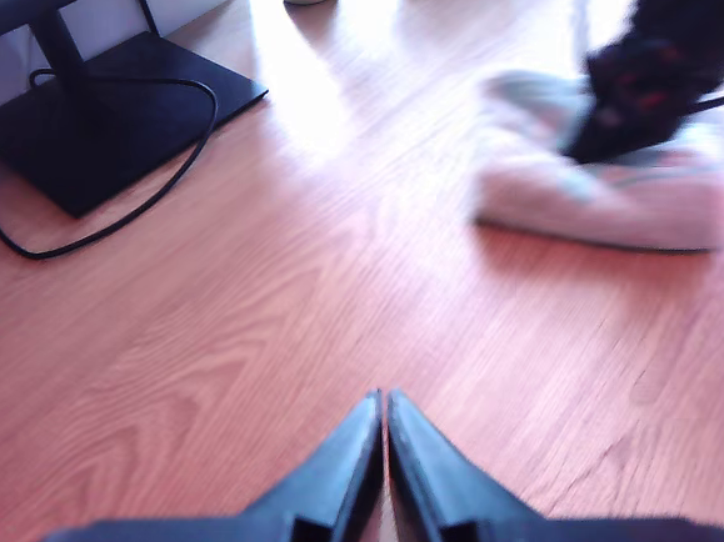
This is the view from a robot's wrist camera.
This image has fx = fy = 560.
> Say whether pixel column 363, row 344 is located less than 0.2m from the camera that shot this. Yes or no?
no
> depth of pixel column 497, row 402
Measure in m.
0.264m
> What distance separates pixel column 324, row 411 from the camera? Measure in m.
0.271m
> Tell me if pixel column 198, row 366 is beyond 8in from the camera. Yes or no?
yes
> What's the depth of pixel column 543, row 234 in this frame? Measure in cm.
33.4cm
